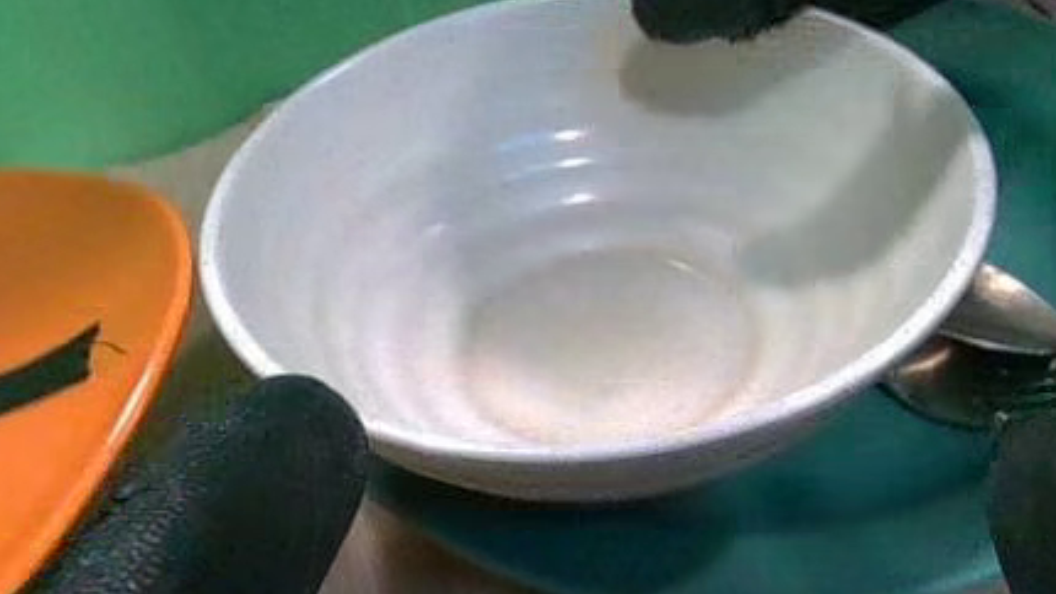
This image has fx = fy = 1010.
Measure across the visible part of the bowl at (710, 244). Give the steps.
Physical span ≈ 14.5 cm
Edge pixels: (202, 244), (986, 244)
Apparent span = 986 − 202 = 784 px
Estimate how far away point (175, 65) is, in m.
0.355
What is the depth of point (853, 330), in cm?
20.3
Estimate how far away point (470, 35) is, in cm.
24.5
